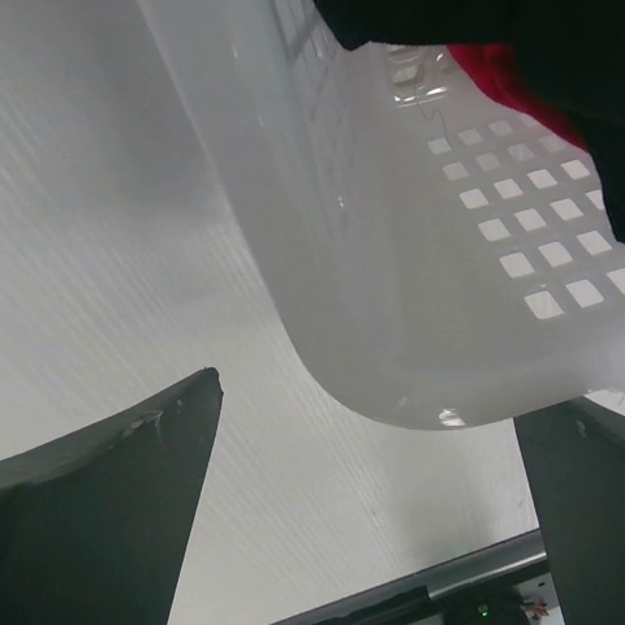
Find the depth of the basket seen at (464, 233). [centimetres] Answer in a sentence.
Seen from the camera, the basket lies at a depth of 15.5 cm.

lateral delta fingertips to the basket
[centimetres] Answer in a sentence.
The arm's lateral step to align the jaws with the basket is 3.0 cm right.

